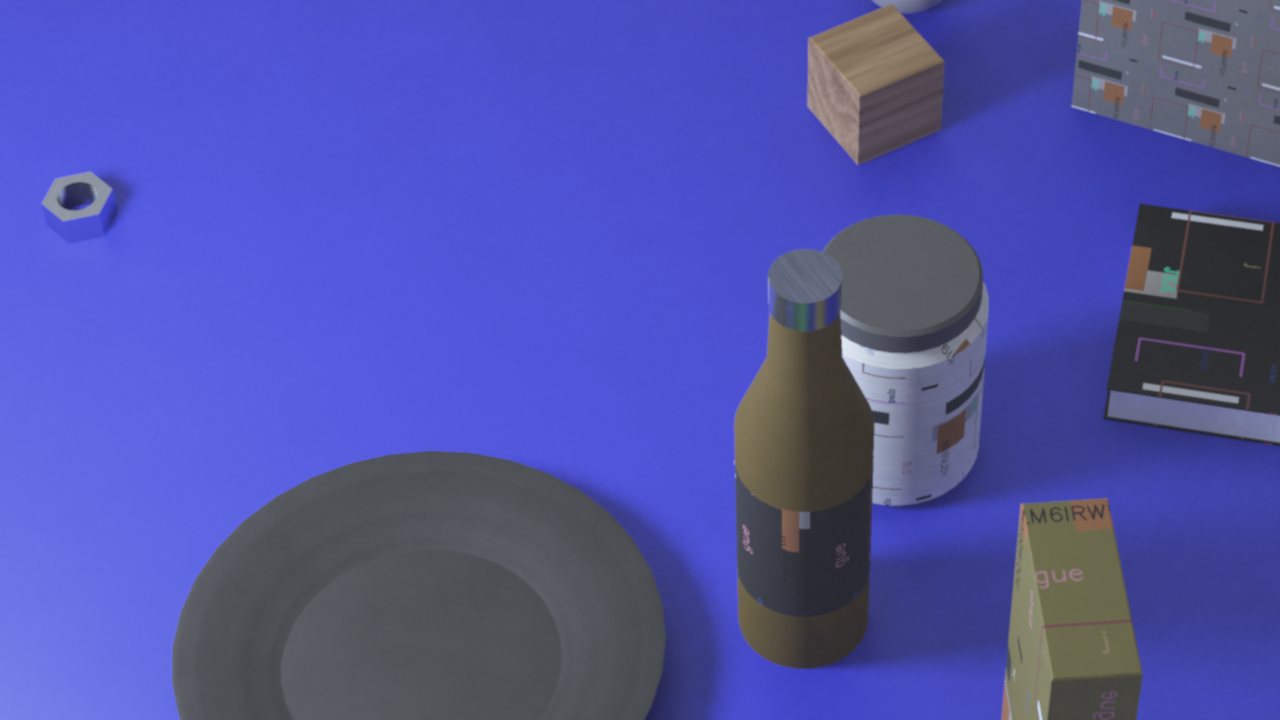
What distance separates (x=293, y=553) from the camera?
4.738 ft

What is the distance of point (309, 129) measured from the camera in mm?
1647

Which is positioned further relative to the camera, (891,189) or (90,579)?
(891,189)

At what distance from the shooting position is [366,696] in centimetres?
139.8

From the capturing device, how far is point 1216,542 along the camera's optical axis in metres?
1.443

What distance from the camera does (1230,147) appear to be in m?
1.607

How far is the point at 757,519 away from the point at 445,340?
268mm

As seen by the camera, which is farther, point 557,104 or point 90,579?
point 557,104

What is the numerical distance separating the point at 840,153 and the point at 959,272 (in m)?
0.241

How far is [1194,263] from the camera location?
60.17 inches

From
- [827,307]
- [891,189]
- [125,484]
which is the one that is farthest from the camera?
[891,189]

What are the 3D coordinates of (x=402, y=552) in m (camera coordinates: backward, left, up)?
(-1.451, 0.112, -0.090)

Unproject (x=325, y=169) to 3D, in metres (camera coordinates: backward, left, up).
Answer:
(-1.626, 0.166, 0.100)

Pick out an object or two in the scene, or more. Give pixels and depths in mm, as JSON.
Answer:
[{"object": "cube", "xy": [875, 84], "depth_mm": 1580}, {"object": "nut", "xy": [75, 196], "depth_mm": 1610}]

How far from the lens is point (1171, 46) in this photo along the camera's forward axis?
1574 mm

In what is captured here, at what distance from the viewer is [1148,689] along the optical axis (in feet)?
4.559

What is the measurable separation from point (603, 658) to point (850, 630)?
0.369 feet

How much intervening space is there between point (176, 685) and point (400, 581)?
0.118m
